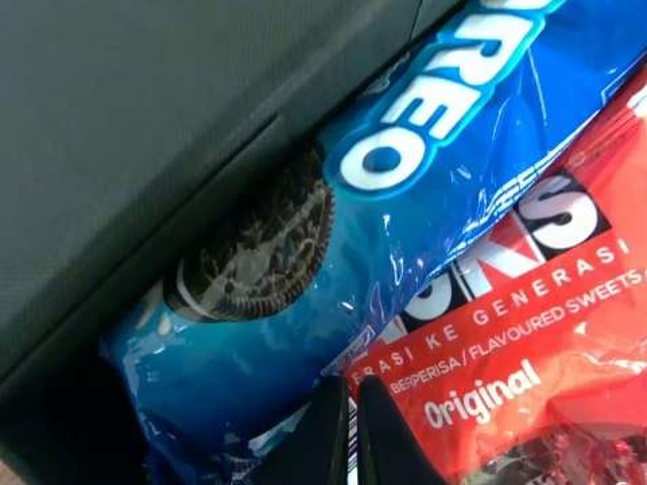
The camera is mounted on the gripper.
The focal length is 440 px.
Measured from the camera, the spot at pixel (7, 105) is ten centimetres away.
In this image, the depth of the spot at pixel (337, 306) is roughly eight centimetres.
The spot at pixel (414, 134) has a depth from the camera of nine centimetres.
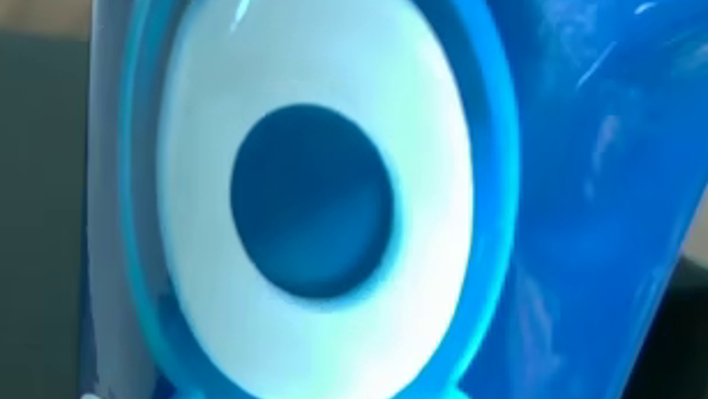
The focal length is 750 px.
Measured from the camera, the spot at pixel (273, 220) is five centimetres away.
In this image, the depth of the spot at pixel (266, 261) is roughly five centimetres.
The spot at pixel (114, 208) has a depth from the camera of five centimetres.
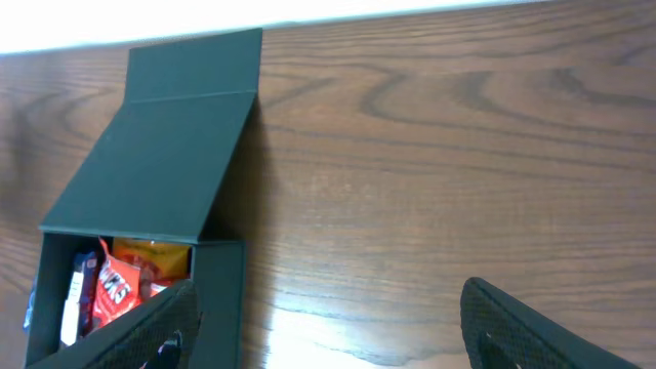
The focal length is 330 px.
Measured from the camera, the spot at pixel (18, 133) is fifty centimetres away.
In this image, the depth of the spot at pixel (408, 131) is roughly thirty-two centimetres.
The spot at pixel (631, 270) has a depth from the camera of twenty-five centimetres.
